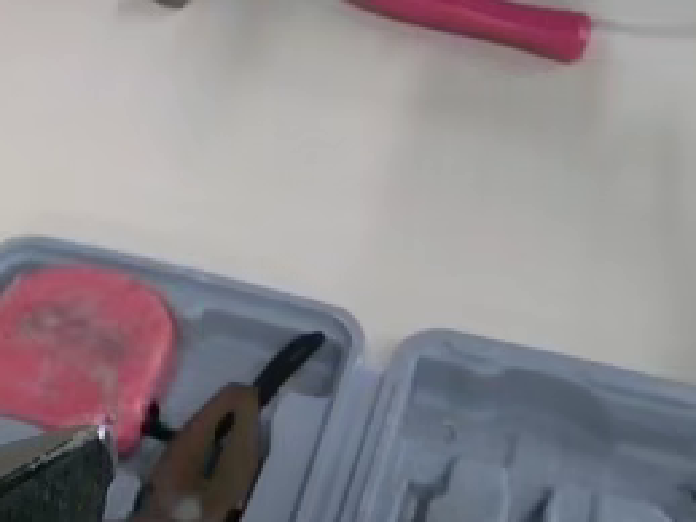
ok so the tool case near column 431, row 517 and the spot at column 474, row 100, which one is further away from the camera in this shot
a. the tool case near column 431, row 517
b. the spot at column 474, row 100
b. the spot at column 474, row 100
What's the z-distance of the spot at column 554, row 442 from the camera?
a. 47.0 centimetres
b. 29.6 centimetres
b. 29.6 centimetres
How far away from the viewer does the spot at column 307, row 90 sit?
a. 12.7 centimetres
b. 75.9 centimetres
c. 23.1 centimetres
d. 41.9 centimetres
d. 41.9 centimetres
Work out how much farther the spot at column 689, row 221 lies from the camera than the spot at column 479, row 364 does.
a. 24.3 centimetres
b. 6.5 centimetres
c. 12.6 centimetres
b. 6.5 centimetres
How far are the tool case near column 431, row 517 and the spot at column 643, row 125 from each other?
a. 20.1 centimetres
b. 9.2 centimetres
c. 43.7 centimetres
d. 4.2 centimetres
a. 20.1 centimetres
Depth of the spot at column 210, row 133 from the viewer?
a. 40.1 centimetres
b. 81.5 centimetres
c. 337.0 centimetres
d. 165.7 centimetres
a. 40.1 centimetres
